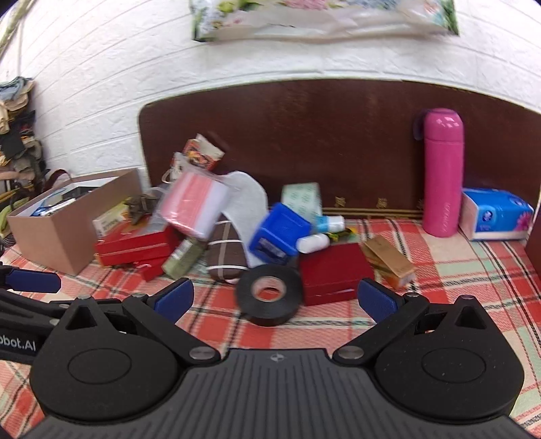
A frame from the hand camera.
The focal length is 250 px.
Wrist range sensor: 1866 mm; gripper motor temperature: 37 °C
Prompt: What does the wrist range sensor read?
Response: 1866 mm

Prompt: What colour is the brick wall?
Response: The brick wall is white.

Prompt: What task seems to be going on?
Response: picking up or sorting cluttered objects

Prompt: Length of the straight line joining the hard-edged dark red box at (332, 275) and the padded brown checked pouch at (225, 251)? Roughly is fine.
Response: 141 mm

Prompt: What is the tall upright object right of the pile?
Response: a bottle or flask

